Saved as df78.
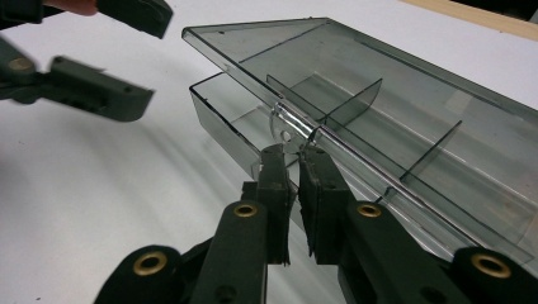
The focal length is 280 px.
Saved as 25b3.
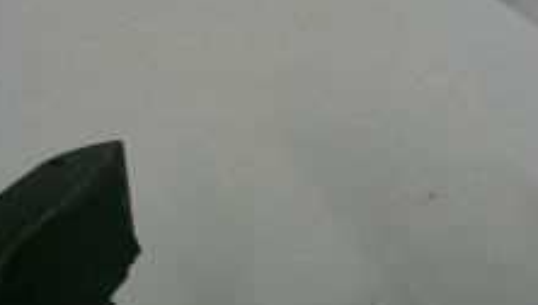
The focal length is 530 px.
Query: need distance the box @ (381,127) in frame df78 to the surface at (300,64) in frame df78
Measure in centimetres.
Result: 8.0 centimetres
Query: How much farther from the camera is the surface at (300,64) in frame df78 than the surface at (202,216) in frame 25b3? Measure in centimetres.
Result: 6.4 centimetres
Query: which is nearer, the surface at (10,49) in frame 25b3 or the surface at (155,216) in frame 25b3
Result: the surface at (155,216) in frame 25b3
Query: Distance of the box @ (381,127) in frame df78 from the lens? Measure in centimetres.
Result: 20.3 centimetres
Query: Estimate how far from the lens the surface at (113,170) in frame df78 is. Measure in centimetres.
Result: 18.7 centimetres
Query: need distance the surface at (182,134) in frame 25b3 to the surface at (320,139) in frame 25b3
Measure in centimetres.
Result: 4.5 centimetres
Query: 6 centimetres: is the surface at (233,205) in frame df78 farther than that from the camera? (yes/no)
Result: yes
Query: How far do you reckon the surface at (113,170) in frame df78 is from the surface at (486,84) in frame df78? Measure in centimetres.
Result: 30.4 centimetres
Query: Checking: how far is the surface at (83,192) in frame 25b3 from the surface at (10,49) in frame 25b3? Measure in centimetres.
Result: 15.0 centimetres
